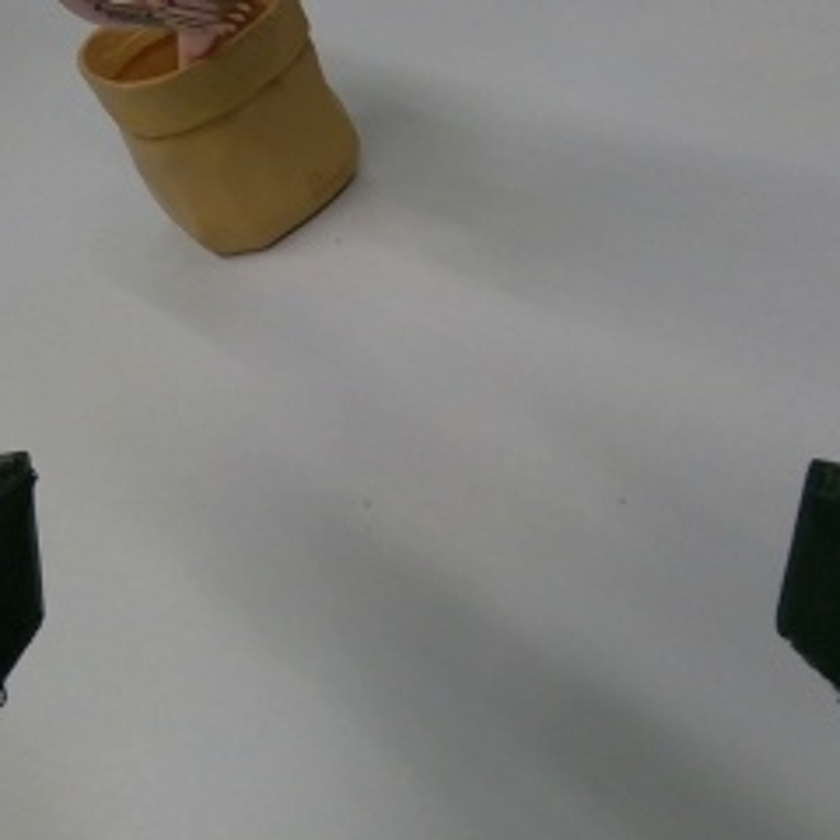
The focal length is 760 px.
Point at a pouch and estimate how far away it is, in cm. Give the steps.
Location: (225, 124)
Endpoints: (133, 159), (323, 80)
Size in pixels = √((323 - 133)² + (159 - 80)²) = 206 px
Real size ≈ 7.3 cm
Depth = focal length × real size / size in pixels = 760 × 7.3 / 206 = 26.9 cm
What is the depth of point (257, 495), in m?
0.235
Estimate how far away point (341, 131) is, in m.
0.284
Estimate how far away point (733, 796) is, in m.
0.160
